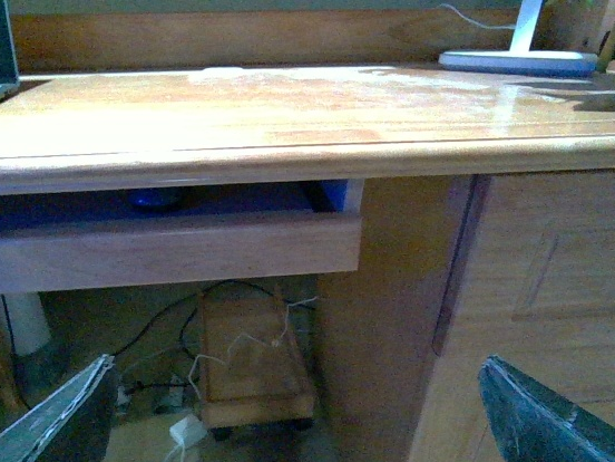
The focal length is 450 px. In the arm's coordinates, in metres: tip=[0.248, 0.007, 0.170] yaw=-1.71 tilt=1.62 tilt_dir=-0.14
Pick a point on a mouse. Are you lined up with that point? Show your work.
Mouse: at (155, 198)
Going straight down, the gripper lands at: (293, 442)
Gap right in the image ~ -0.091 m
Gap up in the image ~ 0.260 m
Image right, in the arm's axes = (cos(yaw), sin(yaw)) = (cos(-1.71), sin(-1.71)) = (-0.139, -0.990)
Image up, in the arm's axes = (-sin(yaw), cos(yaw)) = (0.990, -0.139)
Move = gap right * image right + gap up * image up = -0.091 * (-0.139, -0.990) + 0.260 * (0.990, -0.139) = (0.270, 0.054) m
New position = tip + move = (0.248, 0.007) + (0.270, 0.054) = (0.518, 0.061) m
Length of the move = sqrt(0.270**2 + 0.054**2) = 0.275 m
Lined up (within 0.02 m)? 0.275 >= 0.02, so no
